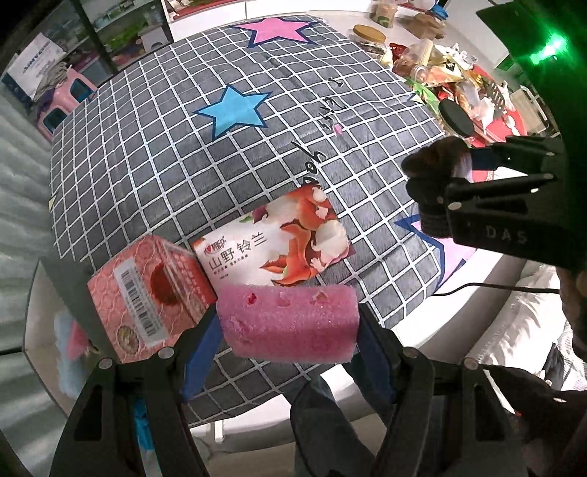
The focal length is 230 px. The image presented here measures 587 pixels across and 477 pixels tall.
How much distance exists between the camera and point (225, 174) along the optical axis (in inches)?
11.76

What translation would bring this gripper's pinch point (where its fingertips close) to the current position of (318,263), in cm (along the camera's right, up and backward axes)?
(3.2, 2.0, -9.8)

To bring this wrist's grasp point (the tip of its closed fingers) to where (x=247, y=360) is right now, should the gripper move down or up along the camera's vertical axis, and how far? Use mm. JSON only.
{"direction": "down", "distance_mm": 108}

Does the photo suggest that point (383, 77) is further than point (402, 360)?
Yes

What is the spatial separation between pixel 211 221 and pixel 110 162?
0.800ft

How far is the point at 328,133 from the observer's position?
0.326 metres

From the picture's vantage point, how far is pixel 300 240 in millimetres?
226

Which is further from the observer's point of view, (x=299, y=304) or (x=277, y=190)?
(x=277, y=190)

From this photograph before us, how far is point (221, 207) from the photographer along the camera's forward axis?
0.293 meters

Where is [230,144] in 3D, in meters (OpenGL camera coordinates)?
(-0.086, 0.158, -0.306)

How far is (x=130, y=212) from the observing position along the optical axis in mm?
279

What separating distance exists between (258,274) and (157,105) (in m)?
0.376

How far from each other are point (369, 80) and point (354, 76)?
4.0cm

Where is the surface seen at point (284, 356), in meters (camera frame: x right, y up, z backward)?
(-0.002, -0.055, -0.106)

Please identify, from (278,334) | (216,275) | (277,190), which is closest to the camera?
(278,334)

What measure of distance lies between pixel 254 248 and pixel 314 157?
0.590 feet

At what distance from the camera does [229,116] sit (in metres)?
0.312

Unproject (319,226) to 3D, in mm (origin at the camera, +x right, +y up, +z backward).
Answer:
(32, 23, -229)

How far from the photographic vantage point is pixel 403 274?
0.295 metres

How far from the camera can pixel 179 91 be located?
31.3cm

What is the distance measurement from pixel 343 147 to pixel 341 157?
2.0cm

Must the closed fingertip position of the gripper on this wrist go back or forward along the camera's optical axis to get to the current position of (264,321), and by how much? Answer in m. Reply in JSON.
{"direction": "back", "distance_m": 0.031}

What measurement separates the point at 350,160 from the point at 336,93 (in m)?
0.167

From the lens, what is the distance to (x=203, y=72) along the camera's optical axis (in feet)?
1.052

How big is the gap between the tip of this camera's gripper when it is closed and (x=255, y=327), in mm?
34

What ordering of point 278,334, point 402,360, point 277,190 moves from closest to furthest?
point 402,360 → point 278,334 → point 277,190
